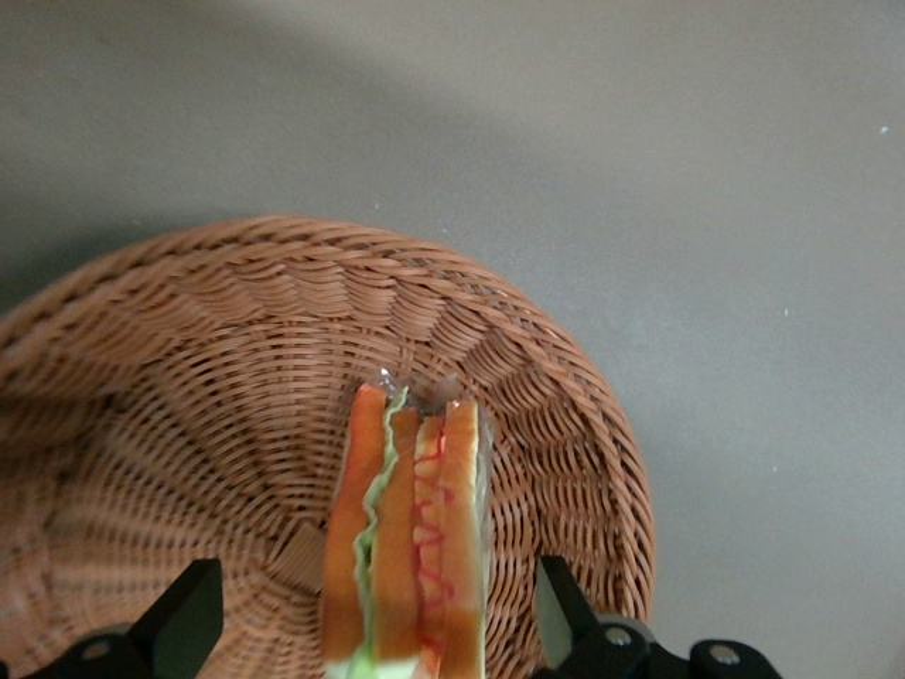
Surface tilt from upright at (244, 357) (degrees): 79
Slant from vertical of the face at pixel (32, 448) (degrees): 41
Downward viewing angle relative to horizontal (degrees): 78
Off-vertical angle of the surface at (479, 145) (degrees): 90
